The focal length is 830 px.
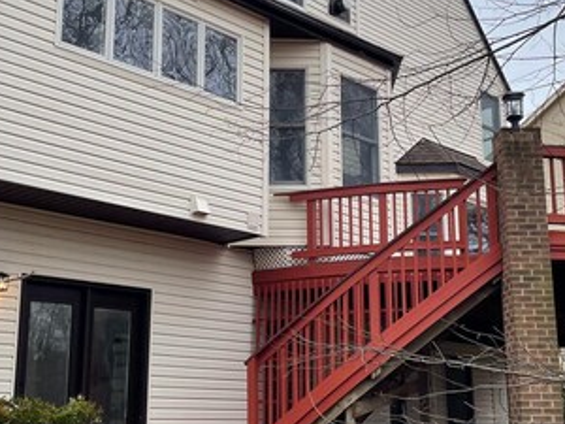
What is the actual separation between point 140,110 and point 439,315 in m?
3.71

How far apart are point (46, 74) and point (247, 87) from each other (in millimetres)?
2689

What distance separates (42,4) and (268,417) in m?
4.66

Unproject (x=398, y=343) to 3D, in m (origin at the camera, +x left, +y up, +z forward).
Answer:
(-1.08, -1.23, 7.73)

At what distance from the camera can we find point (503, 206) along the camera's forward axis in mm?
7770

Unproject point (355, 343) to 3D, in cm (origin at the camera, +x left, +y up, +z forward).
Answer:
(-70, -126, 797)

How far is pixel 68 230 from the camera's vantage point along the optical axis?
874cm

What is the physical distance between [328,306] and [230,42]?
3536 millimetres

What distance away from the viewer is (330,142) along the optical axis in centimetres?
1088

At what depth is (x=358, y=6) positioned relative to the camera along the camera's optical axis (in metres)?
13.2

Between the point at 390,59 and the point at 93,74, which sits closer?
the point at 93,74

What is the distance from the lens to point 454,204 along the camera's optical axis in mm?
8066

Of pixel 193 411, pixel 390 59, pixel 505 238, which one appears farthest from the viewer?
pixel 390 59

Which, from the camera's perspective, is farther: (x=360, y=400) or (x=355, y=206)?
(x=355, y=206)

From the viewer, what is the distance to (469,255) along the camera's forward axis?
8001mm

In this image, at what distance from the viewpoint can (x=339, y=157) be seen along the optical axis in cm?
1109

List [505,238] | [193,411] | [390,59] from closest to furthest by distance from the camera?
[505,238]
[193,411]
[390,59]

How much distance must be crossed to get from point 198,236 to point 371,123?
3.31 metres

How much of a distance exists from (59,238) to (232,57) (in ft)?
9.72

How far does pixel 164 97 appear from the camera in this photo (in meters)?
9.01

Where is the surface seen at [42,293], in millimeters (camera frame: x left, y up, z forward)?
(2449, -827, 8595)

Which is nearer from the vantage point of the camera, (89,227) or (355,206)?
(89,227)

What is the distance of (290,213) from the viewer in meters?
10.4
